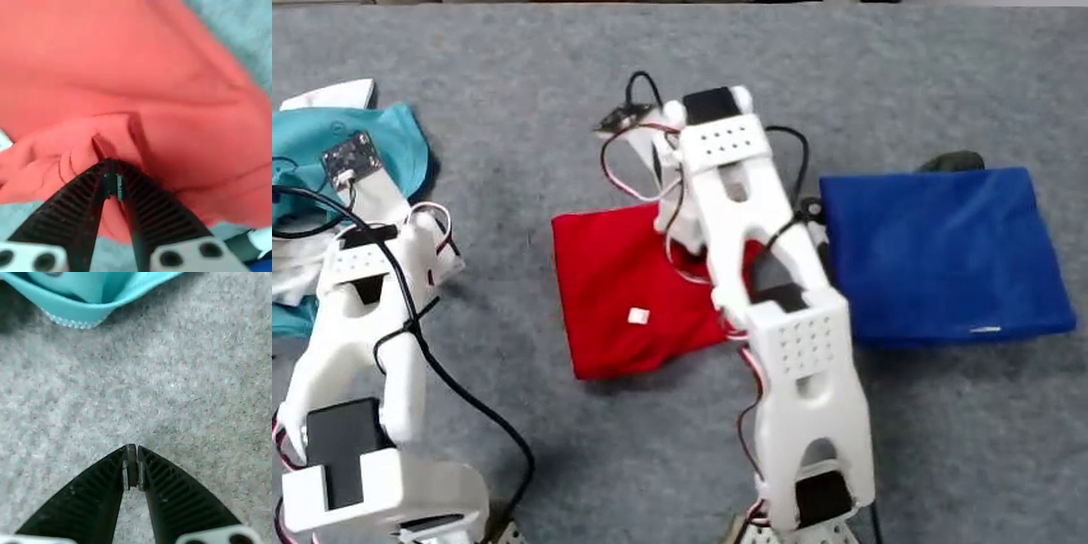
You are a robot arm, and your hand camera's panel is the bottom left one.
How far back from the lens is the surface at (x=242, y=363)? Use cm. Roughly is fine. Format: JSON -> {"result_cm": 14}
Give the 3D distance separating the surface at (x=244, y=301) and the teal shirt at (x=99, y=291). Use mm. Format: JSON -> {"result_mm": 72}
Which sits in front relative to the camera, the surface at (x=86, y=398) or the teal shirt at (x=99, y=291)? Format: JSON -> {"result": "teal shirt at (x=99, y=291)"}
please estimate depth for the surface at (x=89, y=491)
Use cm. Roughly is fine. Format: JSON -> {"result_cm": 10}
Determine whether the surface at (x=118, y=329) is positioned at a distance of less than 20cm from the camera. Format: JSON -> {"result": true}
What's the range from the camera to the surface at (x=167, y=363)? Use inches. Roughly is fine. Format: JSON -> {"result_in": 5}
